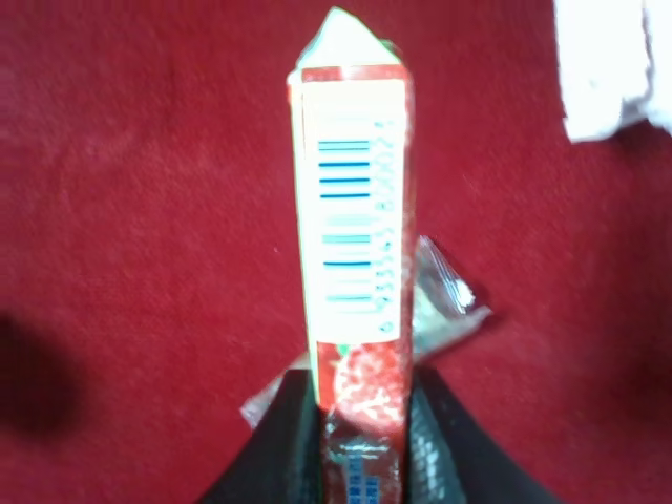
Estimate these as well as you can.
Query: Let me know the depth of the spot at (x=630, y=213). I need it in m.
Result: ~0.291 m
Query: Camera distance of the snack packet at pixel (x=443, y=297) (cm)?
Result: ~28.3 cm
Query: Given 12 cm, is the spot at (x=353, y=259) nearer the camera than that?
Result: yes
